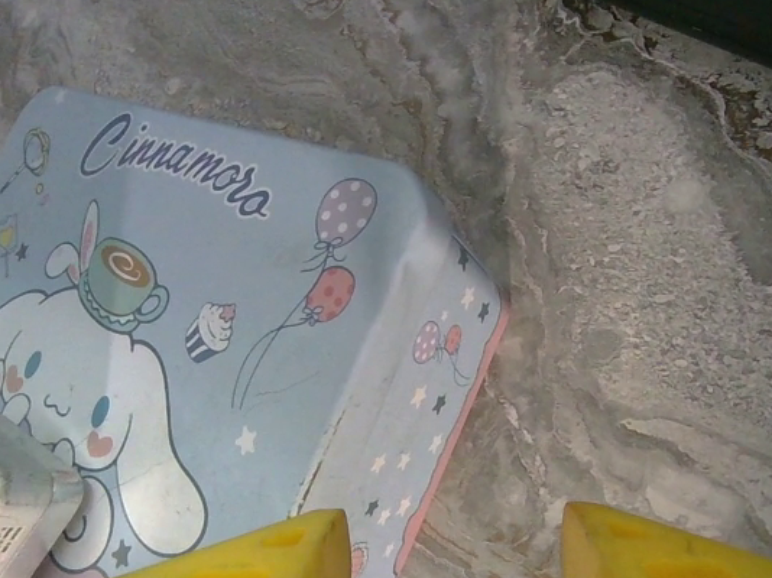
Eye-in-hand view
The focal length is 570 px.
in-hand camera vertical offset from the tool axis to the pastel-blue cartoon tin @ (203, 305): Up by 1.8 cm
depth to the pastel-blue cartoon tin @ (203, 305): 13.4 cm
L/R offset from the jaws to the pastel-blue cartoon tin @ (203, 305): Left by 6.0 cm
